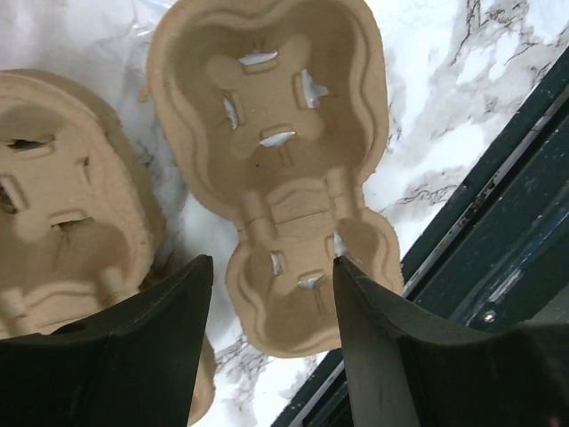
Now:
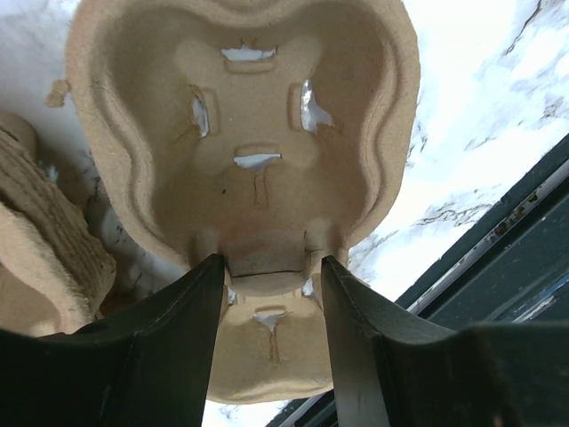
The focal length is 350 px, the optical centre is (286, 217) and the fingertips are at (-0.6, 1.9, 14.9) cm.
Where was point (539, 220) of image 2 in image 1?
[497, 199]
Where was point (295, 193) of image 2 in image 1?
[312, 155]
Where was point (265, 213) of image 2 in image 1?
[292, 170]
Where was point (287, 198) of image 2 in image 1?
[307, 158]
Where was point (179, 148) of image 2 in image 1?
[221, 132]
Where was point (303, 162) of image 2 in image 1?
[314, 134]
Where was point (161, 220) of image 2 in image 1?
[216, 185]
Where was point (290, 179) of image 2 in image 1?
[306, 147]
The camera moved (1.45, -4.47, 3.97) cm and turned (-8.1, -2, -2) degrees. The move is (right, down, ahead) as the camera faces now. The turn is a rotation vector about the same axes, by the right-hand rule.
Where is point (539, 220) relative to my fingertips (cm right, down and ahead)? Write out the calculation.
In image 1: (497, 199)
Lens distortion: small
Without the rotation = (497, 199) rotated by (8.1, 2, 2) degrees = (519, 156)
Parallax in y = 156 - 220 = -64 px
Pixels from centre = 156 - 217 = -61 px
Depth = (focal length * move down - pixels from centre * move ahead) / parallax = (350 * (-4.47) - (-61) * 3.97) / (-64) = (-1564.5 - (-242.17)) / (-64) = -1322.33 / (-64) = 20.7 cm
Right of the camera ≈ 15.2 cm
Down from the camera ≈ 0.1 cm
From the fingertips = (right, down, depth) - fingertips = (15.2, 0.1, 20.7) - (-0.6, 1.9, 14.9) = (15.8, -1.8, 5.8) cm
Between the fingers? no
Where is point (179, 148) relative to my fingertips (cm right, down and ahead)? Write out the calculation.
In image 1: (221, 132)
Lens distortion: small
Without the rotation = (221, 132) rotated by (8.1, 2, 2) degrees = (235, 76)
Parallax in y = 76 - 148 = -72 px
Pixels from centre = 76 - 217 = -141 px
Depth = (focal length * move down - pixels from centre * move ahead) / parallax = (350 * (-4.47) - (-141) * 3.97) / (-72) = (-1564.5 - (-559.77)) / (-72) = -1004.73 / (-72) = 14.0 cm
Right of the camera = (x - centre x) * depth / focal length = (179 - 286) * 14.0 / 350 = -4.3 cm
Down from the camera = (y - centre y) * depth / focal length = (148 - 217) * 14.0 / 350 = -2.8 cm
From the fingertips = (right, down, depth) - fingertips = (-4.3, -2.8, 14.0) - (-0.6, 1.9, 14.9) = (-3.7, -4.7, -0.9) cm
Between the fingers? no
